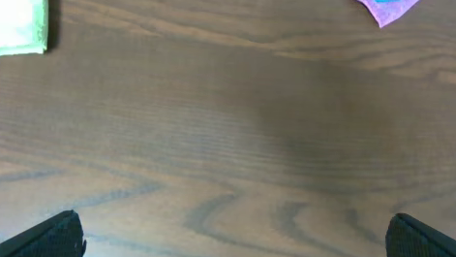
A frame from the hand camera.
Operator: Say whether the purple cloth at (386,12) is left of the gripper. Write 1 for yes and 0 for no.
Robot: 0
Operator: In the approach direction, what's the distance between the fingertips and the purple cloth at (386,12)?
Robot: Close to 0.391 m.
